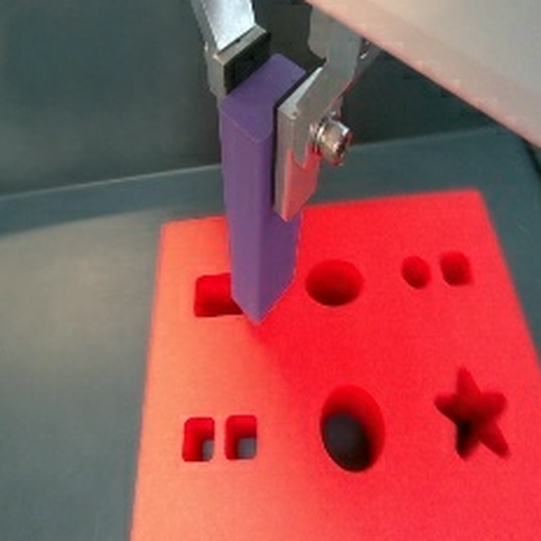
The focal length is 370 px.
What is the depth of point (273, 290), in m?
0.194
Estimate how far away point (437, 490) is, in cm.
18.6
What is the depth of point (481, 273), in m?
0.231
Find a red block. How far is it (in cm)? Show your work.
Location: (397, 390)
Opposite edges: (148, 368), (539, 368)
Size in pixels = 539 − 148 = 391 px
Real size ≈ 23.0 cm
Depth = focal length × real size / size in pixels = 370 × 23.0 / 391 = 21.8 cm
